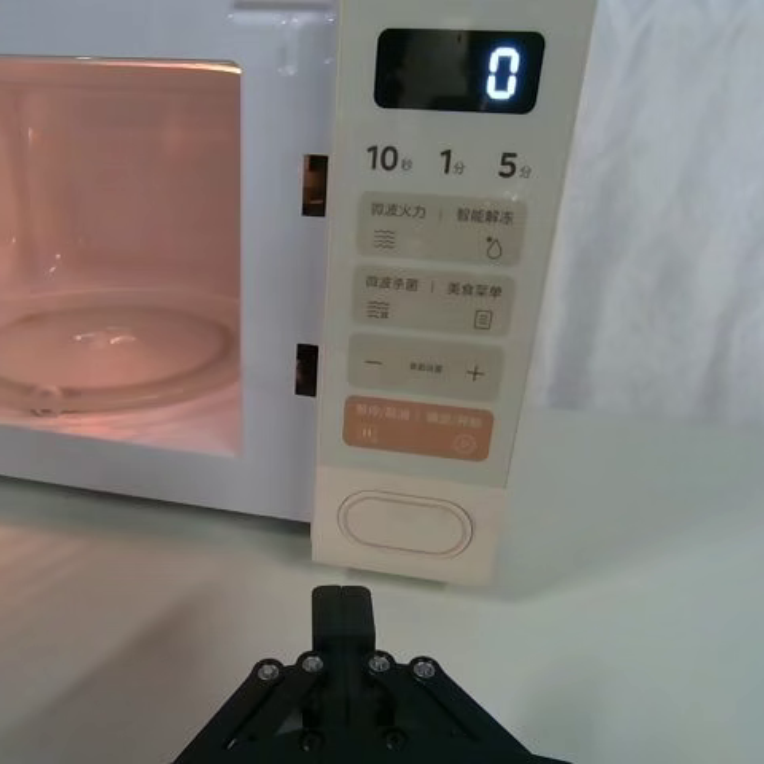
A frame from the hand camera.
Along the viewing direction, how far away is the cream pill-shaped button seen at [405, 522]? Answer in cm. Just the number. 26.8
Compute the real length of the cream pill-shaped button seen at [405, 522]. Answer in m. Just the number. 0.058
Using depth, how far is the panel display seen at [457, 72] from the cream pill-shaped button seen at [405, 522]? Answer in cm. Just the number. 17.3
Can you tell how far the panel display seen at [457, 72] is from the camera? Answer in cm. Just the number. 20.0
